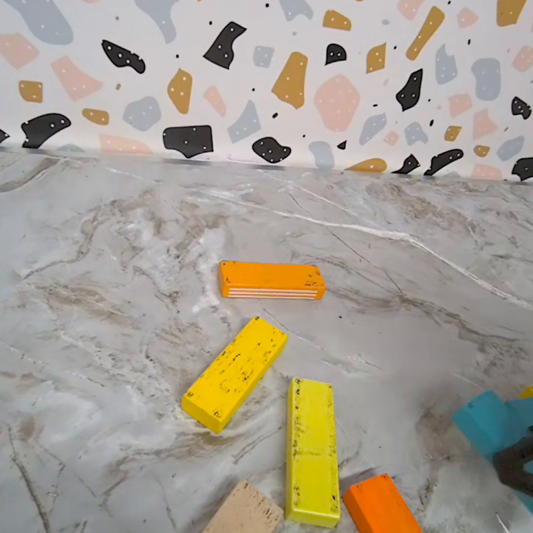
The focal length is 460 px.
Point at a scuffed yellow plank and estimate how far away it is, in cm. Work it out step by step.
Pixel: (314, 467)
Edge pixels: (313, 524), (316, 381)
Size in the image = √((316 − 313)² + (524 − 381)²) = 143 px
Actual size ≈ 8.8 cm
Depth = focal length × actual size / size in the image = 460 × 8.8 / 143 = 28.3 cm
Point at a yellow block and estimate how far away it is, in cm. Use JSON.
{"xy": [214, 398], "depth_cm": 29.0}
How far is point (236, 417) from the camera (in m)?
0.30
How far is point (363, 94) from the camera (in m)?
0.53
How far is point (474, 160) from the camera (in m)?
0.63
